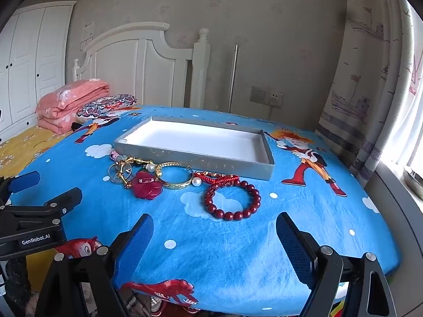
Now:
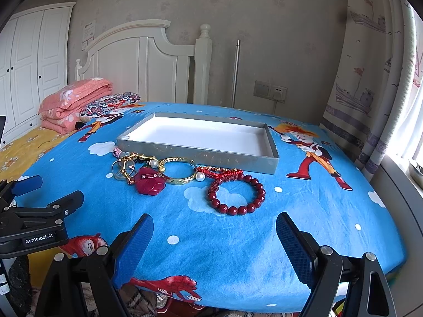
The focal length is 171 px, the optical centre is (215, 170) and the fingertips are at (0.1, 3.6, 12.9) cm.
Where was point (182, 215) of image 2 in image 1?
[178, 220]
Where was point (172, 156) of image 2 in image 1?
[169, 160]
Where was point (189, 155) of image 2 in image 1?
[185, 160]
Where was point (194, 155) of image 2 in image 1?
[191, 160]
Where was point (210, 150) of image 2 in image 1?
[206, 155]
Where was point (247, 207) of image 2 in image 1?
[243, 212]
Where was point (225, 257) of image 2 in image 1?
[222, 261]
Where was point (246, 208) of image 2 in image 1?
[241, 213]
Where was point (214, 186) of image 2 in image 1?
[210, 191]
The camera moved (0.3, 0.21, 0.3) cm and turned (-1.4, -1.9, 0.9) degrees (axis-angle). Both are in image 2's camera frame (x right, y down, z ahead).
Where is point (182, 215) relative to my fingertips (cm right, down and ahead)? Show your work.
Match in image 1: (178, 220)
Lens distortion: small
Corrected for the turn = (178, 220) rotated by (1.4, 1.9, -0.9) degrees = (185, 216)
Shift in x = 185 − 182 = 3 px, too small to triangulate
Estimated depth ≈ 19.3 cm
Right of the camera ≈ -3.9 cm
Down from the camera ≈ 5.2 cm
From the fingertips = (right, down, depth) − fingertips = (-3.9, 5.2, 19.3) − (0.1, 3.6, 12.9) = (-4.0, 1.6, 6.4) cm
Is that point where the fingertips would close? no
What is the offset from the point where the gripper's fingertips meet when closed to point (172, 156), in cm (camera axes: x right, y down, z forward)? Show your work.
Match in image 1: (169, 160)
Lens distortion: small
Corrected for the turn = (169, 160) rotated by (1.4, 1.9, -0.9) degrees = (175, 157)
Shift in x = 175 − 172 = 3 px, too small to triangulate
Estimated depth ≈ 27.6 cm
Right of the camera ≈ -7.1 cm
Down from the camera ≈ -2.5 cm
From the fingertips = (right, down, depth) − fingertips = (-7.1, -2.5, 27.6) − (0.1, 3.6, 12.9) = (-7.2, -6.1, 14.7) cm
Is that point where the fingertips would close? no
